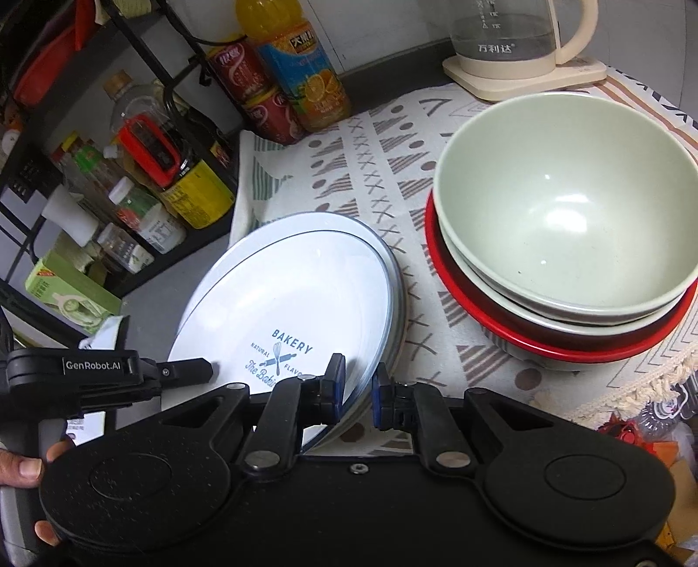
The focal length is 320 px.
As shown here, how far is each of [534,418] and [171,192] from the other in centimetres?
40.4

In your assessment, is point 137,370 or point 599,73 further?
point 599,73

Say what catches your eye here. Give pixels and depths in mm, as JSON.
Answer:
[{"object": "BAKERY plate", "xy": [288, 305], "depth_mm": 209}, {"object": "patterned cloth", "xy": [370, 174], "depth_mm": 343}]

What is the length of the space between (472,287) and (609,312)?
0.214 feet

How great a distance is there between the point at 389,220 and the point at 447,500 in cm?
27.0

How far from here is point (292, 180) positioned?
39.5 cm

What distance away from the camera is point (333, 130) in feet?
1.376

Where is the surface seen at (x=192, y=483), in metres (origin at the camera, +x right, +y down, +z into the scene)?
(-0.030, 0.035, 0.045)

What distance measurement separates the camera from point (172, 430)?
60mm

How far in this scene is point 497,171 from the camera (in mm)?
182

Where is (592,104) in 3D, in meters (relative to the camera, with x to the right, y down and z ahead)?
(0.145, -0.115, 0.138)

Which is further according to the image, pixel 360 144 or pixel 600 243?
pixel 360 144

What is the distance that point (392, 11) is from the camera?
36.6 centimetres

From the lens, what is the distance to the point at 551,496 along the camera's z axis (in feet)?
0.133

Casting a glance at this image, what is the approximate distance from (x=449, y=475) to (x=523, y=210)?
190 mm

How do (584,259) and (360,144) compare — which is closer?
(584,259)

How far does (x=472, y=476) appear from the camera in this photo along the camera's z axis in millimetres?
52

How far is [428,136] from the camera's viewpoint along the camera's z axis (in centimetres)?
34.4
